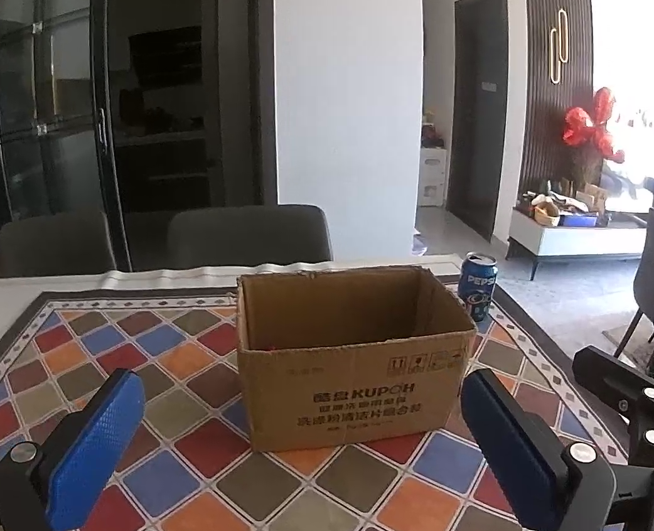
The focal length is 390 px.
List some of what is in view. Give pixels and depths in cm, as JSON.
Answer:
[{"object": "cardboard box", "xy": [351, 369], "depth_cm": 34.3}, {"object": "checkered tablecloth", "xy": [245, 526], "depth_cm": 30.0}]

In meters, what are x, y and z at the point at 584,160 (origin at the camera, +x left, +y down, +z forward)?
(-1.888, -0.748, 2.291)

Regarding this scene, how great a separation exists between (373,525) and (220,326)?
40.6 centimetres

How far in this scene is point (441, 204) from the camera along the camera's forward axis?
3.770 meters

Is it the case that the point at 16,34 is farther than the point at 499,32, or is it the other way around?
the point at 499,32

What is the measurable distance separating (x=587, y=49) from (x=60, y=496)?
323.5 cm

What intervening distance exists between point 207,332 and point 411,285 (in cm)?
32.8

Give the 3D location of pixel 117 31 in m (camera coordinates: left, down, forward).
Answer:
(1.016, -1.166, 1.443)

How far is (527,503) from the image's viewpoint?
0.227 feet

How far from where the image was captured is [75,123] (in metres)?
1.361

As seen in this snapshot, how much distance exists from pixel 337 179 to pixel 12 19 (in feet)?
5.751

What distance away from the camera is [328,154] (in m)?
1.479

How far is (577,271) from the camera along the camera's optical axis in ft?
8.025

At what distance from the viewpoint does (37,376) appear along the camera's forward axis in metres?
0.448

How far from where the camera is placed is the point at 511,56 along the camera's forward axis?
2251 millimetres

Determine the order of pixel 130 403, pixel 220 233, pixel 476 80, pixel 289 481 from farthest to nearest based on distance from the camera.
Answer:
pixel 476 80
pixel 220 233
pixel 289 481
pixel 130 403

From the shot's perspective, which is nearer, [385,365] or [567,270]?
[385,365]

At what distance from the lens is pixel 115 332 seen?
57.3 cm
